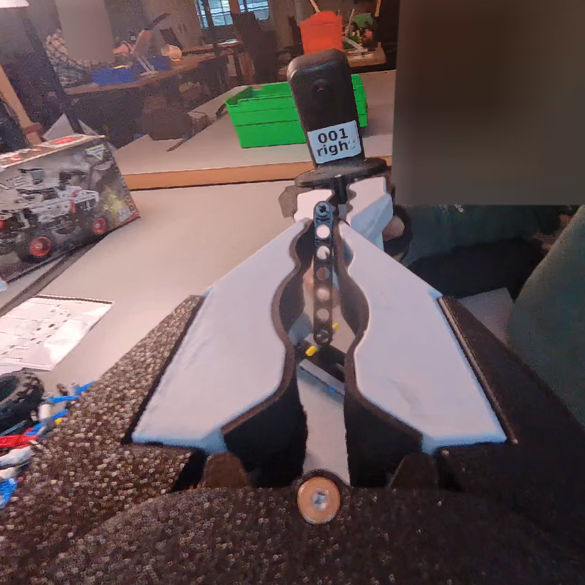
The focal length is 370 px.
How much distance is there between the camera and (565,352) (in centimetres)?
25.6

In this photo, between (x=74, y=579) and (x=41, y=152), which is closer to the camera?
(x=74, y=579)

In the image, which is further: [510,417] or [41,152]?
[41,152]

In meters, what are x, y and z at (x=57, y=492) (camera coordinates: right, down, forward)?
(-0.035, 0.030, 0.063)

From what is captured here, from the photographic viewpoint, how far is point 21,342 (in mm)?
440

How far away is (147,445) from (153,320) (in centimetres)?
39.1

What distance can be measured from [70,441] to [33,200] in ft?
1.98

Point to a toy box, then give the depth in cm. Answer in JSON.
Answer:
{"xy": [44, 205], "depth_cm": 56.8}

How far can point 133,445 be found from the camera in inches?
2.69

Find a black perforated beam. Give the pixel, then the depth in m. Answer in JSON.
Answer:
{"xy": [321, 272], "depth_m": 0.134}

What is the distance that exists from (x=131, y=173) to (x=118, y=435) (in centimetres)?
82.5

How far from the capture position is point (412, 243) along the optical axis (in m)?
0.38

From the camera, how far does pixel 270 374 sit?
78 mm

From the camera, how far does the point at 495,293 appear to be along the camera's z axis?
14.60 inches

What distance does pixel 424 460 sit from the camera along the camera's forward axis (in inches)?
2.39

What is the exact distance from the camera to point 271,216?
60.3 cm

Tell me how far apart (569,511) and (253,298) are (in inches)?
2.92

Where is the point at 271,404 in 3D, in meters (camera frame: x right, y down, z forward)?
(-0.003, 0.020, 0.072)

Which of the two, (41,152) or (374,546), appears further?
(41,152)
